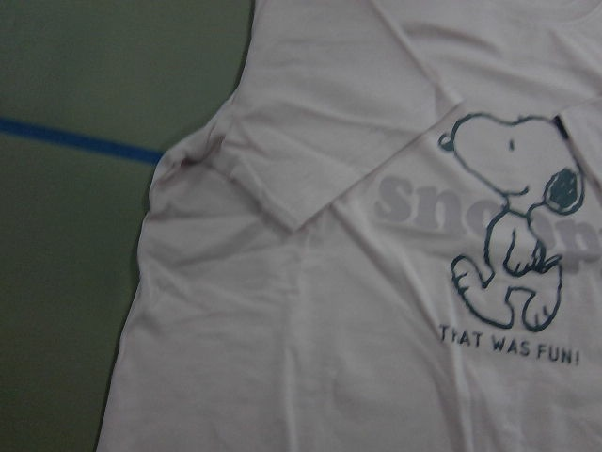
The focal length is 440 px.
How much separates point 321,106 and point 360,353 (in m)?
0.171

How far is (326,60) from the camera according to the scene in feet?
1.045

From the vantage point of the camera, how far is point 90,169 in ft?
0.905

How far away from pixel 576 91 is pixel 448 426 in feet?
0.920

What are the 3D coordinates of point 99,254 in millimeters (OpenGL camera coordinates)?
(-123, -16, -267)

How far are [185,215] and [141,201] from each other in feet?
0.095

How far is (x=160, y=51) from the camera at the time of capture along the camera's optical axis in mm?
298

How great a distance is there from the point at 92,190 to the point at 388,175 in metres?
0.196

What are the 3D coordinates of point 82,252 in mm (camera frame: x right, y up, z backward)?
(-133, -15, -266)

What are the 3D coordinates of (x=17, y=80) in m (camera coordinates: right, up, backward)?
(-0.181, 0.095, -0.278)

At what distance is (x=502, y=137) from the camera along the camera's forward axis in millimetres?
333

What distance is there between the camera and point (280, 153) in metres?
0.297

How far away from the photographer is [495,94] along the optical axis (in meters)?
0.340

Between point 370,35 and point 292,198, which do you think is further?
point 370,35

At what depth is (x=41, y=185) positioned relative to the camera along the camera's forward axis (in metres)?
0.269

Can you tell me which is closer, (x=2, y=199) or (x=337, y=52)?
(x=2, y=199)

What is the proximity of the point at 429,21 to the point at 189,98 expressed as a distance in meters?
0.196

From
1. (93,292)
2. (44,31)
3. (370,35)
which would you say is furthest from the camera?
(370,35)

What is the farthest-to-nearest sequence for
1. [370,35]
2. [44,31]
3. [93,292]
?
[370,35] → [44,31] → [93,292]

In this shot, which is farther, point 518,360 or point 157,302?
point 518,360

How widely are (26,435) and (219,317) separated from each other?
0.122m

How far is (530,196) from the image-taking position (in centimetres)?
32.8

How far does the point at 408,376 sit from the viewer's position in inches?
11.19
